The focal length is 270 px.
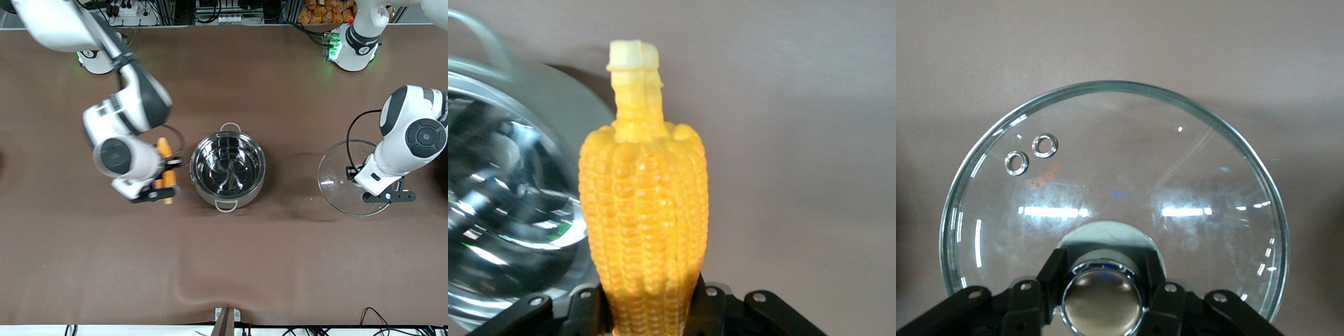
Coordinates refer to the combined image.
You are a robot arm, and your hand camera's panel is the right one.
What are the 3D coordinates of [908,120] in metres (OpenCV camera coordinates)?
(-0.271, -0.065, 0.340)

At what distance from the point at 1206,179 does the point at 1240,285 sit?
0.099 meters

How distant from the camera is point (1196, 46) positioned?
289 millimetres

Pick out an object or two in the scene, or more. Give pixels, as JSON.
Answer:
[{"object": "lid", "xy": [1114, 174]}]

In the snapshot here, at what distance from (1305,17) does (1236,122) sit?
0.397 ft

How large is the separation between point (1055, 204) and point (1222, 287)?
0.490 ft

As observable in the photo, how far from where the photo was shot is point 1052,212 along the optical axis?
20.9 centimetres

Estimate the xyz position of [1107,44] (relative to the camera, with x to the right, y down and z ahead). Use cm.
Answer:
(-1.6, -13.9, 29.7)

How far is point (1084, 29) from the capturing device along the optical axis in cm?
29.6

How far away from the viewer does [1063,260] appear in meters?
0.150

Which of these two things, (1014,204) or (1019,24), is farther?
(1019,24)

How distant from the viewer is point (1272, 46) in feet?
0.925

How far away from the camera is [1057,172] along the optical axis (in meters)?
0.213

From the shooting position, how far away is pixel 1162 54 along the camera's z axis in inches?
11.59

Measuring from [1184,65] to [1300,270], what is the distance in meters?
0.287

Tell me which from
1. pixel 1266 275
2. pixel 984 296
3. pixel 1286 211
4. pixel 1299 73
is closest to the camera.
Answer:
pixel 984 296

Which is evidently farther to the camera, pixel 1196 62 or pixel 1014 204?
pixel 1196 62

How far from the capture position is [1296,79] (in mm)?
287
